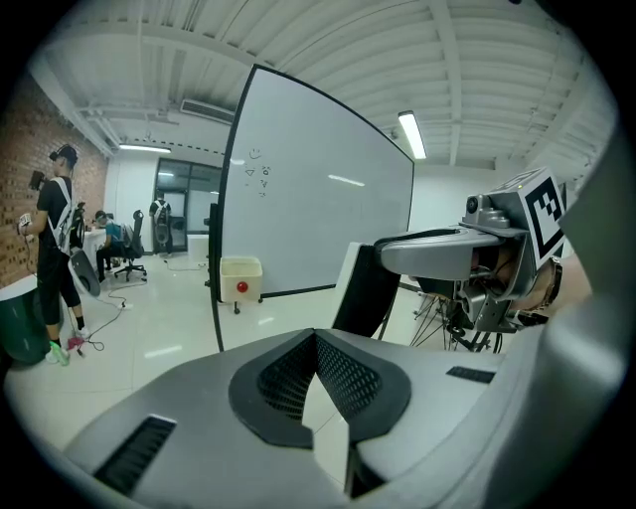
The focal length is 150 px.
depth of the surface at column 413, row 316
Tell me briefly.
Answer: The camera is 75.0 inches from the surface at column 413, row 316.
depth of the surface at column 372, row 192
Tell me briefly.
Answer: The camera is 29.2 inches from the surface at column 372, row 192.
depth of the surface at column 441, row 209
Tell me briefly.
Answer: The camera is 98.4 inches from the surface at column 441, row 209.
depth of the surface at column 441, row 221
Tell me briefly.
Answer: The camera is 98.8 inches from the surface at column 441, row 221.
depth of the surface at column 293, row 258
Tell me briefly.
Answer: The camera is 22.5 inches from the surface at column 293, row 258.
